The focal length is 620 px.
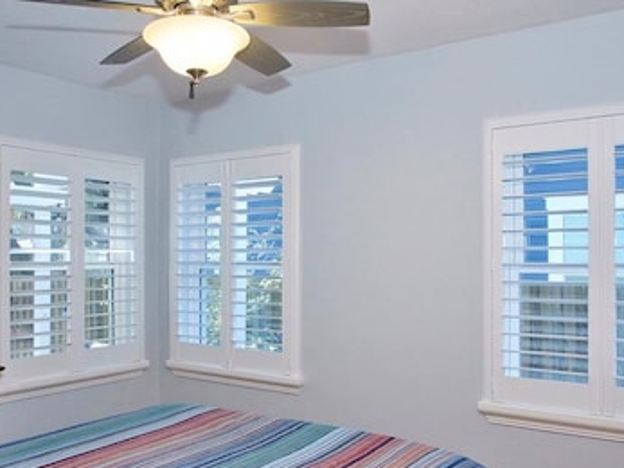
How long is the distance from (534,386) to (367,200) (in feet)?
4.23

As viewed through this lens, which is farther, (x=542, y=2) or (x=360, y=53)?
(x=360, y=53)

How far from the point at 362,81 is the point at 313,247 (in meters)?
0.96

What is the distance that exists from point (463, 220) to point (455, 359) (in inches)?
27.6

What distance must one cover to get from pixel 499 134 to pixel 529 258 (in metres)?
0.62

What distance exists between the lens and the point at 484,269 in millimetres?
3029

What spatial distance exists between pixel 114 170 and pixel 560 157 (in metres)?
2.65

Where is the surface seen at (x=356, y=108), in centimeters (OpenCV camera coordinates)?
(25, -69, 350)

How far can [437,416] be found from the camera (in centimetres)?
314

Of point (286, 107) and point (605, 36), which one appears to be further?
point (286, 107)

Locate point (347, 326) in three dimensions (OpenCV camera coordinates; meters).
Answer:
(0.20, 0.53, 3.46)

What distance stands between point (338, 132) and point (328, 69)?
37 cm

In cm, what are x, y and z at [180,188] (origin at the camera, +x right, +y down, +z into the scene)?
(-88, -30, 417)

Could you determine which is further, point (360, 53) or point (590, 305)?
point (360, 53)

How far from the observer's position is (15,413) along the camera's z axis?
3.38 m

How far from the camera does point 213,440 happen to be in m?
2.27

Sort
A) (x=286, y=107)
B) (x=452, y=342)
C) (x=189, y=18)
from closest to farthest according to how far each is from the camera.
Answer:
(x=189, y=18) → (x=452, y=342) → (x=286, y=107)

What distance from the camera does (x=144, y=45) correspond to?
2130 mm

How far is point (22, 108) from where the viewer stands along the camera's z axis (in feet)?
11.6

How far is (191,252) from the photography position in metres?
4.08

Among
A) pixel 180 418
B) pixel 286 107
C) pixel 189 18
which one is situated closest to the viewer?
pixel 189 18

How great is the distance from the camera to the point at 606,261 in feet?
8.96

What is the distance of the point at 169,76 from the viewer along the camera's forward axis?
146 inches
